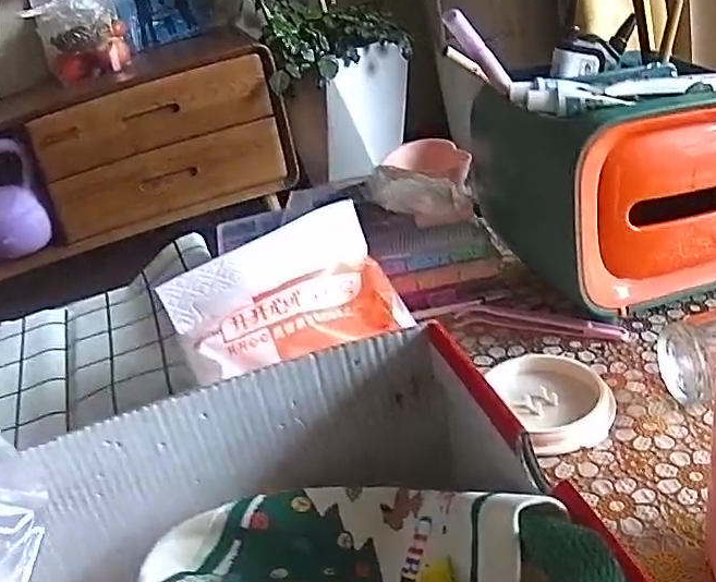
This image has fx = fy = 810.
Looking at this photo, what's the depth of the surface at x=353, y=110? A rough figure will do. Approximately 171 cm.
Farther one, the surface at x=524, y=323 or the surface at x=468, y=568? Probably the surface at x=524, y=323.
Which sits closer to the camera, the surface at x=207, y=367 or the surface at x=486, y=184, in this frame? The surface at x=207, y=367 is nearer.
Find the depth of the surface at x=259, y=126. A rough figure will do. It's 167 cm away.
So how far away from us is the surface at x=125, y=266 in this picture? A rough figure will do. 176 cm or so.
